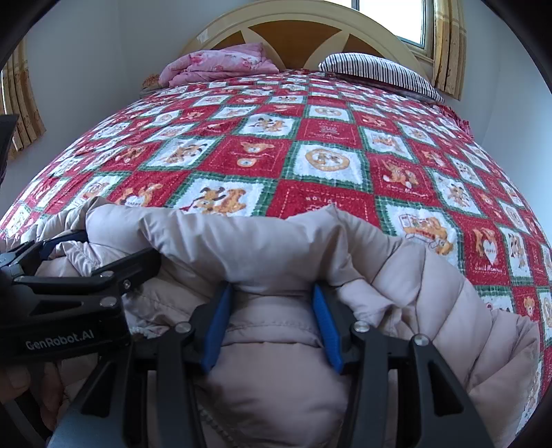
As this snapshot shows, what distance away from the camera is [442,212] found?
0.168 m

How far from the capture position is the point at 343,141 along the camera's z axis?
0.262 m

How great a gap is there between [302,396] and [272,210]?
138 mm

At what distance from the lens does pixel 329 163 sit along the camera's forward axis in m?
0.220

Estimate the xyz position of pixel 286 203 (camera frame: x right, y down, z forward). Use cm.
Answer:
(1.5, -2.6, 17.8)

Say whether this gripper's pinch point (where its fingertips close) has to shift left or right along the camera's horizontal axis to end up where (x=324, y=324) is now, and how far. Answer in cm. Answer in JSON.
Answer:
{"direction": "right", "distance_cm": 2.4}

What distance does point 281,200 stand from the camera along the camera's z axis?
0.595 feet

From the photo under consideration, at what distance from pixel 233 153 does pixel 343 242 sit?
18.5cm

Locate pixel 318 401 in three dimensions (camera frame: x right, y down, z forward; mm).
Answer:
(20, 66, 63)

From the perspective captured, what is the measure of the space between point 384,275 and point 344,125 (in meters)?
0.288

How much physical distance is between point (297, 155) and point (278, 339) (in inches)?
7.91

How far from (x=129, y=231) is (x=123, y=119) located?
65.6 cm

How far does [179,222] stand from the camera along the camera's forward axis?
11.9 cm

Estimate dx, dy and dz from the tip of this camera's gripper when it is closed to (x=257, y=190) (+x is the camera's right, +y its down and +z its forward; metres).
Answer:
(-0.012, -0.077, 0.062)

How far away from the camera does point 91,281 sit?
0.220 ft

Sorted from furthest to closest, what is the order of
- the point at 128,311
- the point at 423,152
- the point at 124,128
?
the point at 124,128 → the point at 423,152 → the point at 128,311

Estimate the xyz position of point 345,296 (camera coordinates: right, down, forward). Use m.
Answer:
(0.040, 0.033, 0.104)

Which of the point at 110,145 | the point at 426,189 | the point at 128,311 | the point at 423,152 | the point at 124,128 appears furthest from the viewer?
the point at 124,128

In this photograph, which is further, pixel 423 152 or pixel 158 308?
pixel 423 152

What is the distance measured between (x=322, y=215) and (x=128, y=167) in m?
0.264

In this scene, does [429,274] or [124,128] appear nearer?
[429,274]

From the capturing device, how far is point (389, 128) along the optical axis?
0.323 meters

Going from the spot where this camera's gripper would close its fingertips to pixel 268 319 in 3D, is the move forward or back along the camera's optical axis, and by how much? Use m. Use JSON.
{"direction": "back", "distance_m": 0.030}

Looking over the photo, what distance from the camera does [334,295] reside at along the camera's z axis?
0.098m

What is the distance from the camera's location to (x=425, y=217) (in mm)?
163

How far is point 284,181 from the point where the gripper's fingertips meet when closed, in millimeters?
113

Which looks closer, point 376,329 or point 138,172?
point 376,329
